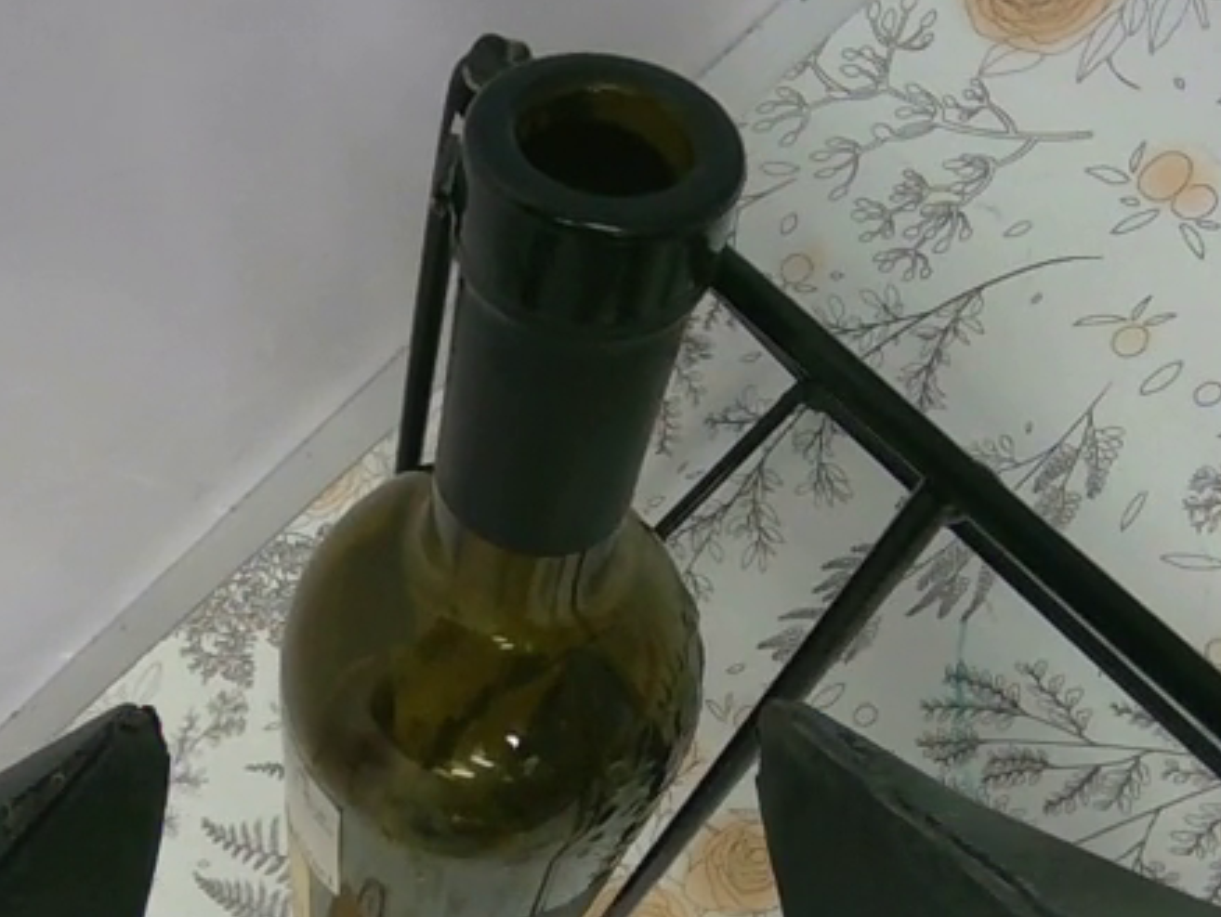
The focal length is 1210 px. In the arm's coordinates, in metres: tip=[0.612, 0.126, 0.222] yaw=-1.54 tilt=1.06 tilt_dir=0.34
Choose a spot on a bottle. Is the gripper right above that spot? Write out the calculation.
Bottle: at (492, 634)
Where the gripper would land: (599, 728)
Offset right in the image ≈ -0.013 m
Offset up in the image ≈ 0.014 m
Image right, in the arm's axes = (cos(yaw), sin(yaw)) = (cos(-1.54), sin(-1.54)) = (0.031, -1.000)
Image up, in the arm's axes = (-sin(yaw), cos(yaw)) = (1.000, 0.031)
Move = offset right · image right + offset up · image up = -0.013 · (0.031, -1.000) + 0.014 · (1.000, 0.031) = (0.014, 0.013) m
New position = tip + move = (0.612, 0.126) + (0.014, 0.013) = (0.626, 0.139) m
Length of the move = √(0.014² + 0.013²) = 0.019 m
Lined up (within 0.02 m)? 0.019 < 0.02, so yes
